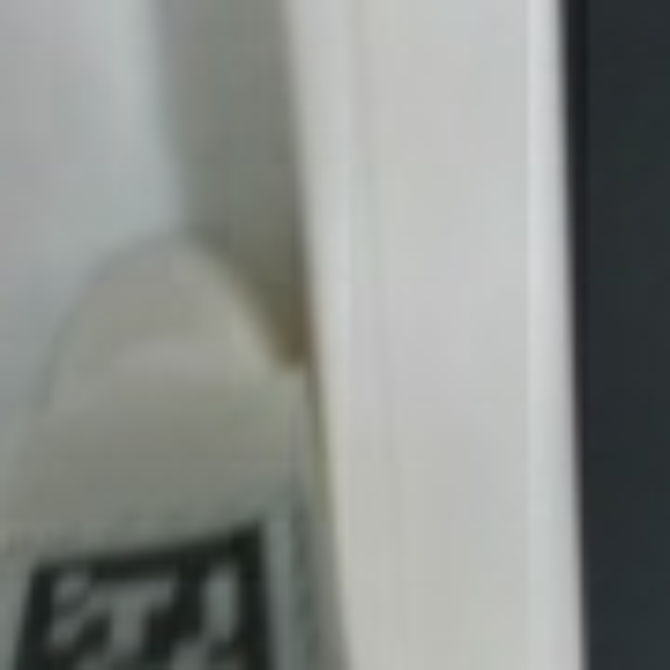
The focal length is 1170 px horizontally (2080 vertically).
Seen from the camera, the spot at column 137, row 18 lies at a depth of 15 cm.
The range from the camera to the spot at column 435, row 621 is 14 cm.
The spot at column 189, row 576 has a depth from the camera of 10 cm.
The spot at column 189, row 70 sits 15 cm from the camera.
In camera coordinates, the spot at column 599, row 48 has a depth of 16 cm.
From the viewpoint of this photo, the spot at column 636, row 554 is 17 cm away.
